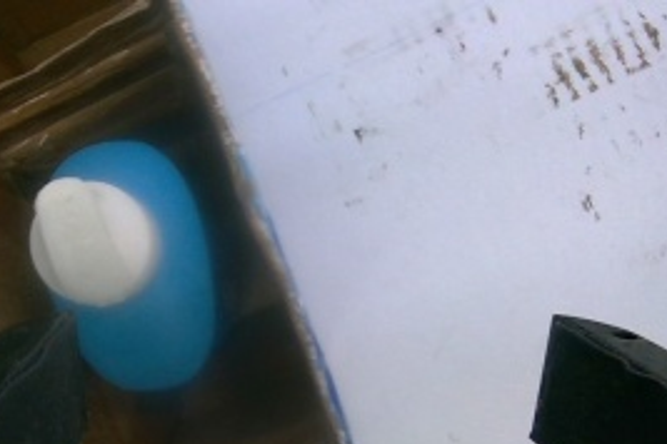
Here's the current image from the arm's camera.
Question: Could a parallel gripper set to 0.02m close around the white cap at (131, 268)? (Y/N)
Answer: N

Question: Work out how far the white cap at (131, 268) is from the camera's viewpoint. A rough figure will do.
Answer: approx. 6in

